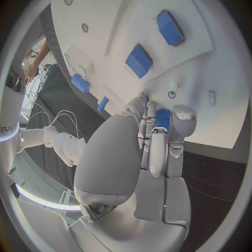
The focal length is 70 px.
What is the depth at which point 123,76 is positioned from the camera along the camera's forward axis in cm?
10.4

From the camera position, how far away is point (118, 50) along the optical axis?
6.9cm

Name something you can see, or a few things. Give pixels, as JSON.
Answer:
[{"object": "board", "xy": [157, 16]}]

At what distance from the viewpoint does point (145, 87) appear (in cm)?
10.1

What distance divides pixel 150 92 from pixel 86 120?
1306mm

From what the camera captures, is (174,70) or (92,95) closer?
(174,70)

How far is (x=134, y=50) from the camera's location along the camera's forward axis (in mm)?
51

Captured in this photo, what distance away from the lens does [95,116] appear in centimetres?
122.5

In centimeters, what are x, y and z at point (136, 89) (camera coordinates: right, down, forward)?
(1.6, -4.9, 11.2)

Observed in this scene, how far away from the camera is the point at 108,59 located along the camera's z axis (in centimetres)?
8.9

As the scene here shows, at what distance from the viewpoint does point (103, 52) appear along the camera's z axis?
0.078m

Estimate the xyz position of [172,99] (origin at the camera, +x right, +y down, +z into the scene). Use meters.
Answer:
(0.066, -0.030, 0.087)

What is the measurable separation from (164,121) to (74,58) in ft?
0.663

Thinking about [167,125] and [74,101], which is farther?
[74,101]

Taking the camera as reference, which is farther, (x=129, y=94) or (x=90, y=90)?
(x=90, y=90)

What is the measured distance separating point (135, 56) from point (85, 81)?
0.206 metres

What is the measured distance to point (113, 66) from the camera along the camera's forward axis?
0.098 m

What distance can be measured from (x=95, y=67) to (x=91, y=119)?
48.14 inches
